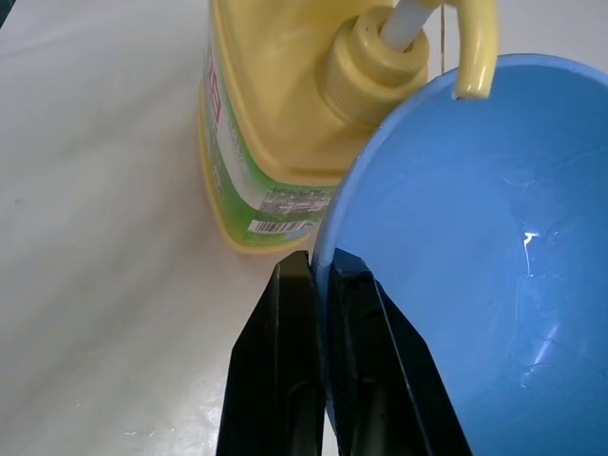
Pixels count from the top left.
### distance from camera to pixel (424, 362)?
A: 63 mm
B: 37 mm
C: 21 mm
D: 12 mm
A

### distance from camera to pixel (137, 140)?
A: 239 mm
B: 614 mm
C: 986 mm
D: 383 mm
A

### distance from camera to pixel (288, 273)?
A: 51 mm
B: 118 mm
C: 77 mm
D: 181 mm
C

### distance from camera to pixel (605, 158)?
A: 64 mm
B: 90 mm
C: 128 mm
C

### distance from camera to pixel (430, 291)?
A: 233 mm
B: 134 mm
C: 77 mm
D: 45 mm
B

### distance from camera to pixel (23, 74)?
A: 493 mm
B: 232 mm
C: 109 mm
B

### Not the pixel distance, the real one: how far is pixel (605, 158) from pixel (137, 140)?
A: 464 mm
B: 900 mm
C: 239 mm
D: 123 mm
C

### Camera-to-pixel (441, 346) range?
A: 90 mm
B: 136 mm
B

